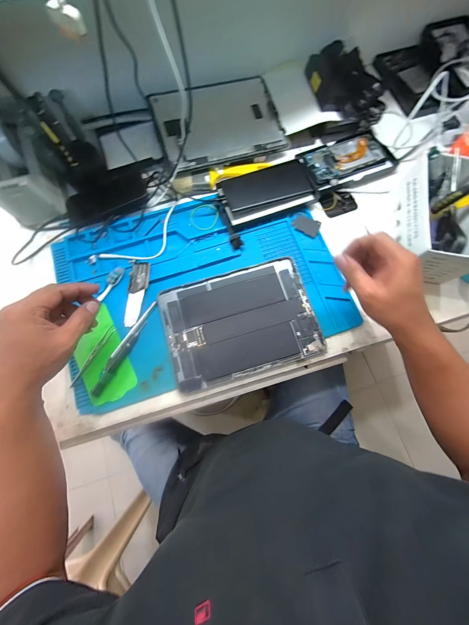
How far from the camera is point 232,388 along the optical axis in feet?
1.312

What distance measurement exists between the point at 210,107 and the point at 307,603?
681mm

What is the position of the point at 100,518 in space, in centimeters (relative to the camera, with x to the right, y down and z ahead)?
(-55.2, 85.0, 100.9)

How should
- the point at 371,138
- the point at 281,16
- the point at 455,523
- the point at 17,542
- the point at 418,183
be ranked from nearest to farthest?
the point at 455,523 < the point at 17,542 < the point at 418,183 < the point at 371,138 < the point at 281,16

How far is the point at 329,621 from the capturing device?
0.500ft

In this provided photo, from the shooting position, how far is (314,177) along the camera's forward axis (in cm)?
46.7

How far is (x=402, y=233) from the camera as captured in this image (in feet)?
1.333

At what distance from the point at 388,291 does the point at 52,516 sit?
0.493 m

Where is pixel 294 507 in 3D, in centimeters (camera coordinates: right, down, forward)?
(5.9, 19.1, 24.0)

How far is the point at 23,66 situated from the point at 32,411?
47.4 centimetres

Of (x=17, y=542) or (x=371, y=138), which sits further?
(x=371, y=138)

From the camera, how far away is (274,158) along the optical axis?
1.640 feet

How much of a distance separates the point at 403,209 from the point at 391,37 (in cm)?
45.2

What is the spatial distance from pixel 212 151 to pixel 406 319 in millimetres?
436

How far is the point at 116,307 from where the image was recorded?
415mm

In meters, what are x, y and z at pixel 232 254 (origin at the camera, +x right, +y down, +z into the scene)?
(-0.003, -0.104, 0.436)

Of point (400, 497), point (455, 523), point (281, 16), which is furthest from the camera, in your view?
point (281, 16)

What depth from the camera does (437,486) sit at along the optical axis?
246 mm

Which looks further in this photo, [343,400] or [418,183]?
[343,400]

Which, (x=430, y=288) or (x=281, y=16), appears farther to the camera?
(x=281, y=16)

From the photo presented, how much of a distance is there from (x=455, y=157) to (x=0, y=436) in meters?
0.697

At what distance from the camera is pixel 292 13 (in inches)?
21.44

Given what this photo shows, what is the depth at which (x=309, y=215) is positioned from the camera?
0.461m
